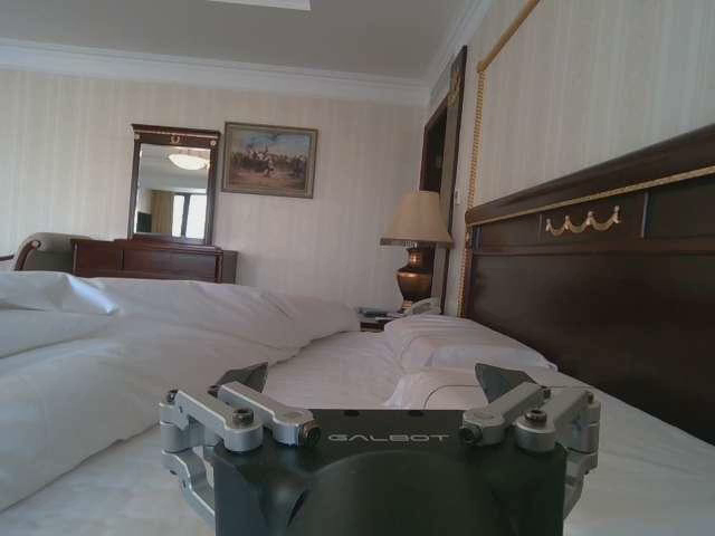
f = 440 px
In camera coordinates, the point at (673, 159) has a depth of 0.83 metres.
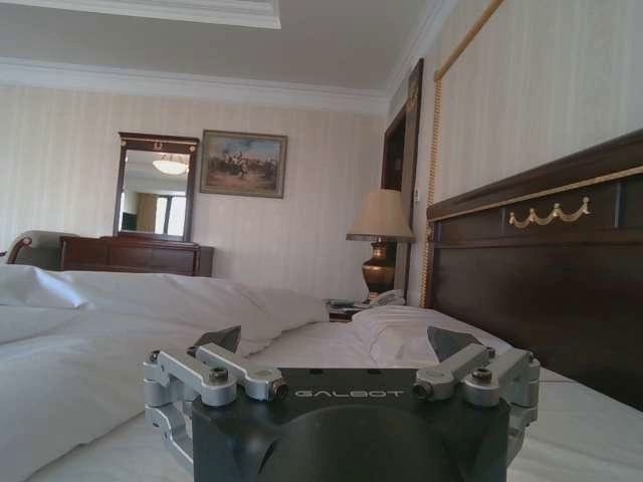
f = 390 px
In camera coordinates, the point at (578, 110) has a depth of 1.03 metres.
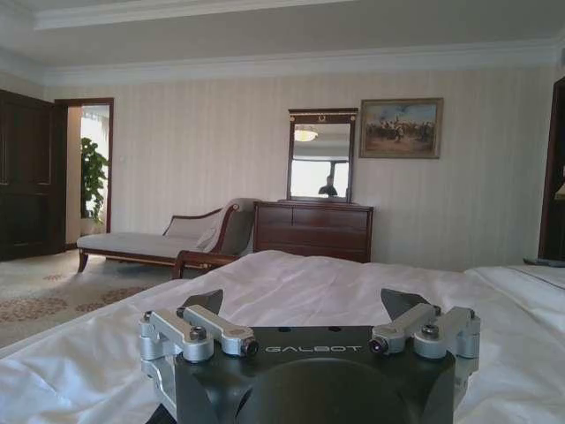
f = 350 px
In camera coordinates, the point at (237, 268) has a depth of 1.45 metres.
